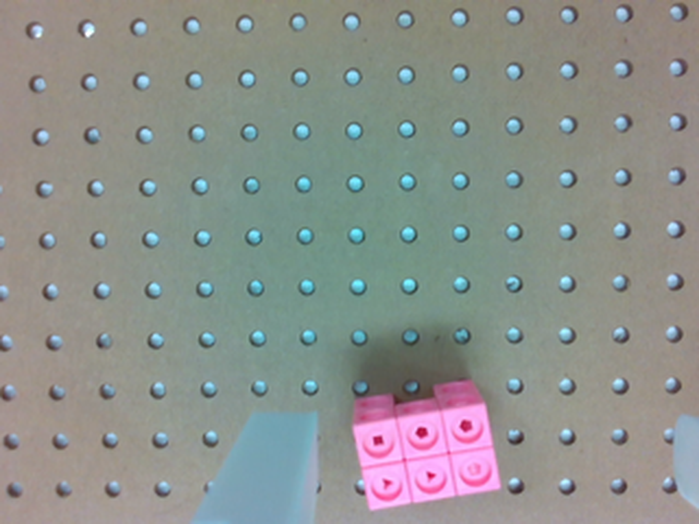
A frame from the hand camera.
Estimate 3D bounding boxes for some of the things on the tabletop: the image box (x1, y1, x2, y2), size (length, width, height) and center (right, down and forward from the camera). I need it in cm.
pink plastic block: [435, 380, 494, 452], [2.3, 1.9, 4.0], [5.1, 6.9, 31.1] cm
pink plastic block: [354, 395, 404, 467], [2.2, 1.9, 4.0], [1.3, 7.6, 31.3] cm

